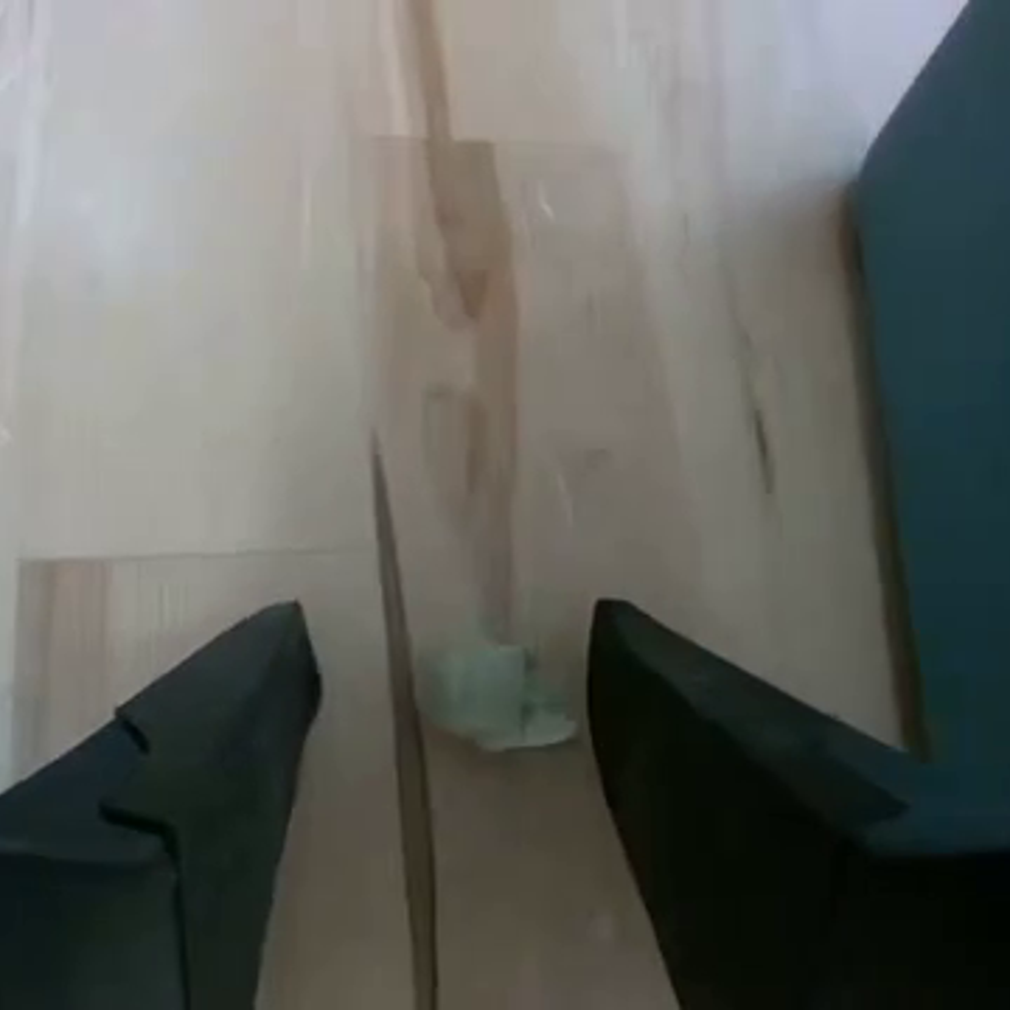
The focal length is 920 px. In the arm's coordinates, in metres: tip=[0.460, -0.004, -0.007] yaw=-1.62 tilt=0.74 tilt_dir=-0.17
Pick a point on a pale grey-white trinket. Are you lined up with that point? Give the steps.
Pale grey-white trinket: pixel (495, 697)
Going straight down, the gripper lands at: (464, 652)
Offset right in the image ≈ 0.002 m
Offset up in the image ≈ -0.006 m
Image right, in the arm's axes = (cos(yaw), sin(yaw)) = (cos(-1.62), sin(-1.62)) = (-0.049, -0.999)
Image up, in the arm's axes = (-sin(yaw), cos(yaw)) = (0.999, -0.049)
Move = offset right × image right + offset up × image up = 0.002 × (-0.049, -0.999) + (-0.006) × (0.999, -0.049) = (-0.006, -0.002) m
Goal = tip + move = (0.460, -0.004) + (-0.006, -0.002) = (0.454, -0.006) m
Length of the move = √((-0.006)² + (-0.002)²) = 0.006 m
Lined up (within 0.02 m)? 0.006 < 0.02, so yes
